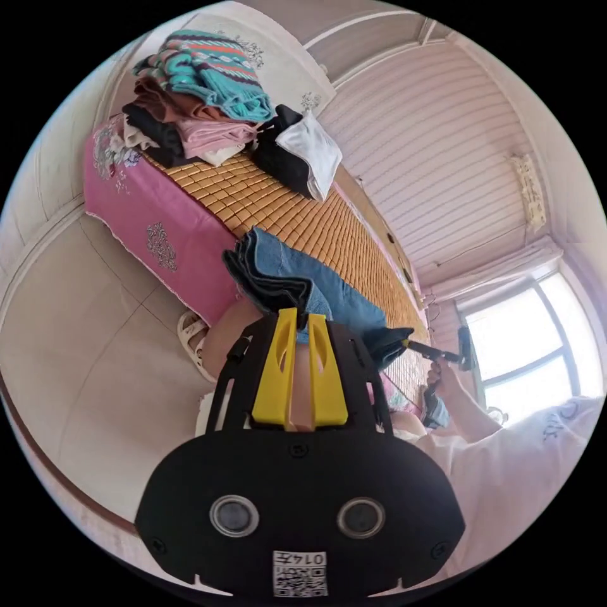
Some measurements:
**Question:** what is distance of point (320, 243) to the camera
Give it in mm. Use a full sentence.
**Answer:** The distance between the camera and point (320, 243) comes out to 560 mm.

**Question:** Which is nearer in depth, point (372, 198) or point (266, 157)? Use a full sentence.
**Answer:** Comparing how far point (372, 198) and point (266, 157) are from the camera, the nearer is point (266, 157).

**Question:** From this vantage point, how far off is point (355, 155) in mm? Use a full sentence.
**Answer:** In camera coordinates, point (355, 155) has a depth of 1427 mm.

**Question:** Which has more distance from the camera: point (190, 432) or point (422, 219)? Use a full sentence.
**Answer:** For point (422, 219) versus point (190, 432), the deeper object is point (422, 219).

